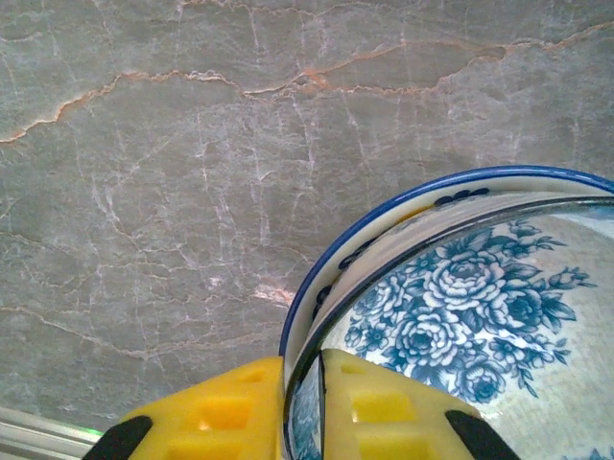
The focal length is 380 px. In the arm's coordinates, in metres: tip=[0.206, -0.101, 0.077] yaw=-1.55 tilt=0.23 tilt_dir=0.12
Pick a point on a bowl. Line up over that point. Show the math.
Bowl: pixel (486, 309)
Where the gripper would land: (312, 277)
Offset right in the picture ≈ 0.059 m
Offset up in the picture ≈ 0.001 m
Picture right, in the arm's axes = (cos(yaw), sin(yaw)) = (cos(-1.55), sin(-1.55)) = (0.021, -1.000)
Picture up, in the arm's axes = (-sin(yaw), cos(yaw)) = (1.000, 0.021)
Move = offset right * picture right + offset up * picture up = 0.059 * (0.021, -1.000) + 0.001 * (1.000, 0.021) = (0.002, -0.059) m
Goal = tip + move = (0.206, -0.101) + (0.002, -0.059) = (0.208, -0.160) m
Length of the move = sqrt(0.002^2 + (-0.059)^2) = 0.059 m
Lined up before moving (within 0.02 m)? 0.059 >= 0.02, so no
